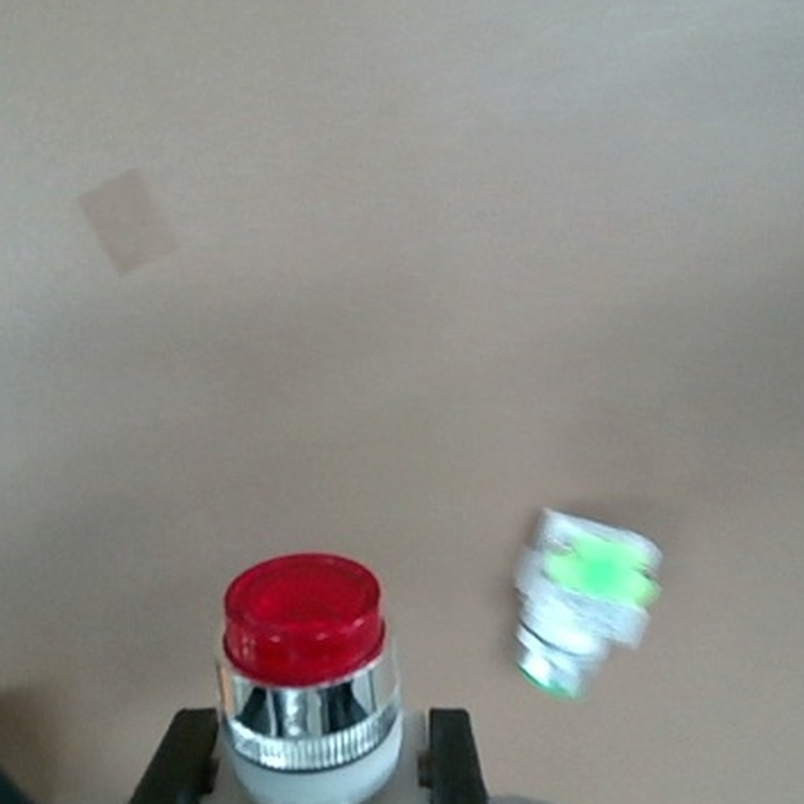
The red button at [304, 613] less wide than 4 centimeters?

yes

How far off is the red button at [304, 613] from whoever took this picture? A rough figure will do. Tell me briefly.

About 13 centimeters from the camera.

